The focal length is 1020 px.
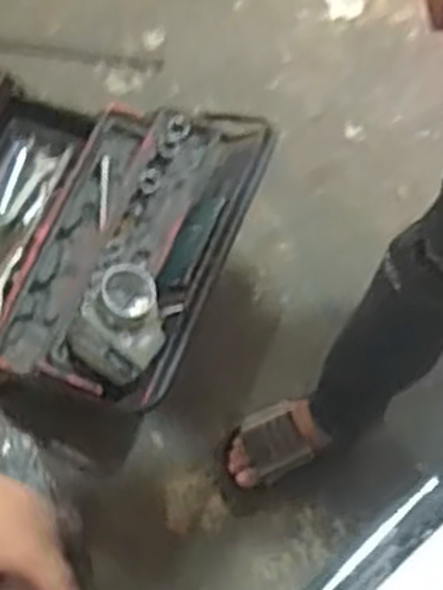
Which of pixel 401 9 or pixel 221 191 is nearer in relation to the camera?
pixel 221 191

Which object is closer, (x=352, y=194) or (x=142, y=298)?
(x=142, y=298)

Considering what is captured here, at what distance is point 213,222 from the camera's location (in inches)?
59.84

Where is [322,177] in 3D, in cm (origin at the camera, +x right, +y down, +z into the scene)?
(16.2, -18.9, 170.4)

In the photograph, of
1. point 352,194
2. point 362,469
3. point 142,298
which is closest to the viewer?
point 142,298

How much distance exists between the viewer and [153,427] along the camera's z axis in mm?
1538

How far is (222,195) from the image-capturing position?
1537 mm

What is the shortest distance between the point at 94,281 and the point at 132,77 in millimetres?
534

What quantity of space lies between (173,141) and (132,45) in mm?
434

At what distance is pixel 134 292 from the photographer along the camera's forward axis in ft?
4.591

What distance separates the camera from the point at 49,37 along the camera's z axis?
1.901m

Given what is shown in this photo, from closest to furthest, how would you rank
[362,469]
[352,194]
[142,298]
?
1. [142,298]
2. [362,469]
3. [352,194]

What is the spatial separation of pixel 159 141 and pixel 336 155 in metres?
0.310

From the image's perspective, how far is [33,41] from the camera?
1.908 m

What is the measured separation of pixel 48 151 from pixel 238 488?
64.0 centimetres

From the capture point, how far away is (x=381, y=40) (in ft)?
6.025

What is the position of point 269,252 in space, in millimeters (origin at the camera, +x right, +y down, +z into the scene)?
(80, -72, 1768)

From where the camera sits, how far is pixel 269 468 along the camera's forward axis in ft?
4.954

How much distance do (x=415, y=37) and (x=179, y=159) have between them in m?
0.527

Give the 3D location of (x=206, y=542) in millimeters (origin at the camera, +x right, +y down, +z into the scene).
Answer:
(-22, 367, 1495)

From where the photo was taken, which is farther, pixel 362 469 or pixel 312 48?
pixel 312 48

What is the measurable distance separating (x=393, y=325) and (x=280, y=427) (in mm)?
335

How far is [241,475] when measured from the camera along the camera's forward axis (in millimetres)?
1495
